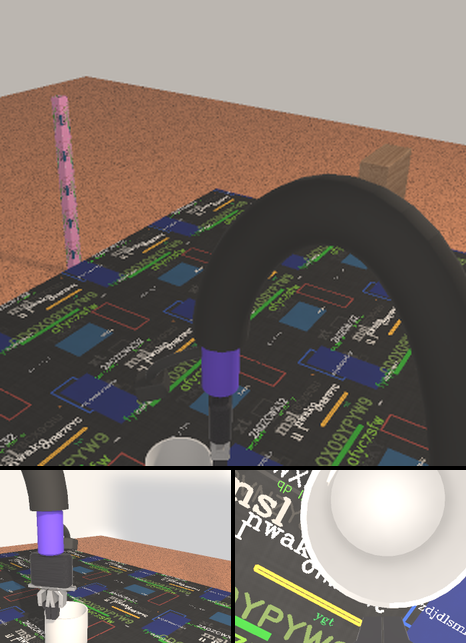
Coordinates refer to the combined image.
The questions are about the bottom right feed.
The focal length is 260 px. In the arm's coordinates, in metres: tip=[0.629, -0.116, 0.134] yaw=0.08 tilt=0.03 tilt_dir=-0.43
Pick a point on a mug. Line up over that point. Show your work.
Mug: pixel (395, 513)
Going straight down, the gripper lands at: (379, 569)
Offset right in the image ≈ 0.013 m
Offset up in the image ≈ 0.047 m
Image right, in the arm's axes = (cos(yaw), sin(yaw)) = (cos(0.08), sin(0.08)) = (0.997, 0.080)
Image up, in the arm's axes = (-sin(yaw), cos(yaw)) = (-0.080, 0.997)
Move = offset right × image right + offset up × image up = 0.013 × (0.997, 0.080) + 0.047 × (-0.080, 0.997) = (0.009, 0.048) m
Goal = tip + move = (0.629, -0.116) + (0.009, 0.048) = (0.638, -0.068) m
Distance to move = √(0.009² + 0.048²) = 0.049 m
Lined up to begin with (within 0.02 m)? 0.049 ≥ 0.02, so no
